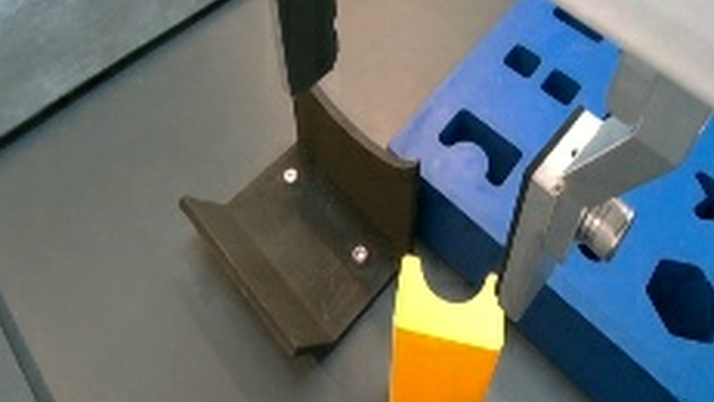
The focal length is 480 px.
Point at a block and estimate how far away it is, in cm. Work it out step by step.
Position in the image: (446, 357)
Edge pixels: (395, 345), (495, 362)
Size in the image = √((495 - 395)² + (362 - 345)²) = 101 px
True size ≈ 4.5 cm
Depth = focal length × true size / size in the image = 480 × 4.5 / 101 = 21.4 cm
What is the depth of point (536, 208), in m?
0.114
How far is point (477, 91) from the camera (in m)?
0.344
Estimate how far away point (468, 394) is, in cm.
23.8
